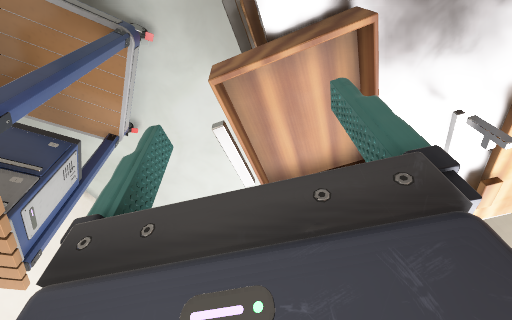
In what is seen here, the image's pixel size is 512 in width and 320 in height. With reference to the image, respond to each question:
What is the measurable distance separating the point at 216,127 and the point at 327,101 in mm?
158

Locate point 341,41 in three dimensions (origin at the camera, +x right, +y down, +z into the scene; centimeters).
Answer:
(10.1, -14.0, 26.9)

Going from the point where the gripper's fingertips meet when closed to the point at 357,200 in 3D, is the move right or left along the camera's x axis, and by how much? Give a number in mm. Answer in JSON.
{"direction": "right", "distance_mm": 32}

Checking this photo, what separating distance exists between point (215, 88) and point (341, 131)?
0.679 ft

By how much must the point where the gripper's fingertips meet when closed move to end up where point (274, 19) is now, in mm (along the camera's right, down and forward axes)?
(29, -135, 114)

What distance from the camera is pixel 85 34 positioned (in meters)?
0.829

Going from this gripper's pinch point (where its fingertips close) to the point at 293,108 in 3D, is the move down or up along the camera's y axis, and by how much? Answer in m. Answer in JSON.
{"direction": "up", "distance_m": 0.044}

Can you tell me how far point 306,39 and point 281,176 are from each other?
23.4cm

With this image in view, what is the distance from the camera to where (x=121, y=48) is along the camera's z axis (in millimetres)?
795

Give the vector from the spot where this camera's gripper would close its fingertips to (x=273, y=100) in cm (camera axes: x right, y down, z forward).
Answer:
(3.1, -5.3, 16.2)

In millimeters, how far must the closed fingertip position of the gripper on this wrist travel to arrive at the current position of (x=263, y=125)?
189

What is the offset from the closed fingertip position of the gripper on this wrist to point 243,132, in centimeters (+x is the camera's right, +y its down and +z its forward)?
(-1.1, -1.1, 17.5)

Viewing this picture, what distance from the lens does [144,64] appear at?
1.059 meters

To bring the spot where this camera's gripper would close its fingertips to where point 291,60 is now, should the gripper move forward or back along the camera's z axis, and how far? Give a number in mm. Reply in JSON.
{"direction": "forward", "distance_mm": 130}

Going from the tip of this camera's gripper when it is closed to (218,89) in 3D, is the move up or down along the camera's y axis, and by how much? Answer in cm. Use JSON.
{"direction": "up", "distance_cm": 5.2}

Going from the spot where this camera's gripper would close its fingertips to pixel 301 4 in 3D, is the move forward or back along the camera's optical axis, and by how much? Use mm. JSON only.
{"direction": "forward", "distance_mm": 107}

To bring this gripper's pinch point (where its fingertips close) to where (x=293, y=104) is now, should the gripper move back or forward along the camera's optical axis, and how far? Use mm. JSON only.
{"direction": "forward", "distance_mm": 168}

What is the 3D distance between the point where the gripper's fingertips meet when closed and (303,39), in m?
0.137

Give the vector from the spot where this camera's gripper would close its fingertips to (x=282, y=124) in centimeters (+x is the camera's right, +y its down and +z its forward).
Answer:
(4.6, -2.4, 18.8)

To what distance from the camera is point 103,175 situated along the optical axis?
1.482 m
